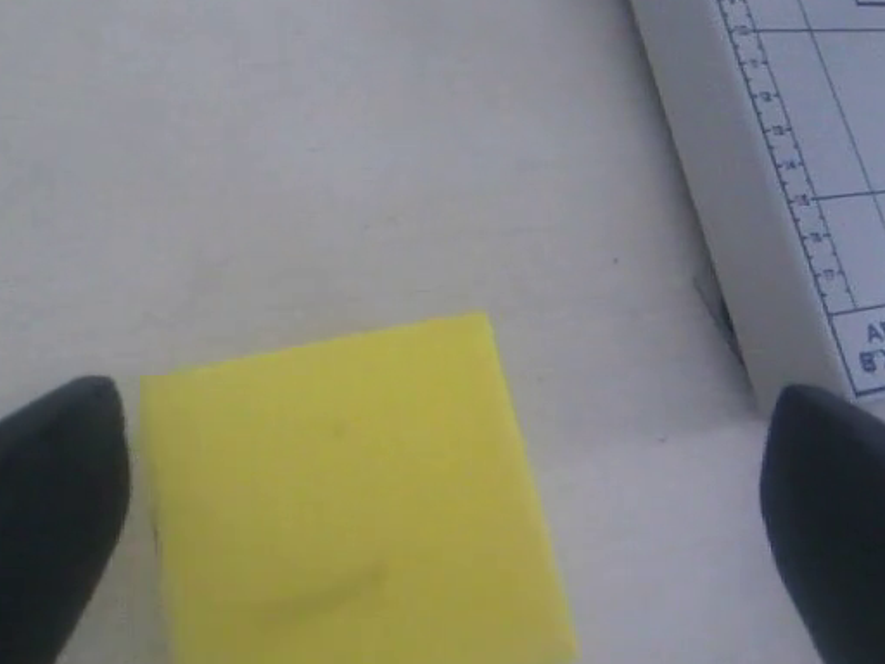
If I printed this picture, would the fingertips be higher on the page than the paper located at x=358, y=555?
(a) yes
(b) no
a

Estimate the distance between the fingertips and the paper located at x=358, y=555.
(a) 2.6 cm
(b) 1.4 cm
a

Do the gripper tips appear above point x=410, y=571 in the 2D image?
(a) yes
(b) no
a

